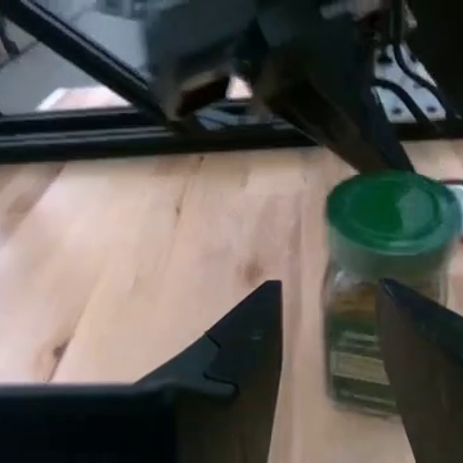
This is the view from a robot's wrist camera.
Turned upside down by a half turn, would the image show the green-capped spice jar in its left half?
Yes.
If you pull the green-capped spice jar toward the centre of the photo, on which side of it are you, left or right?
Left.
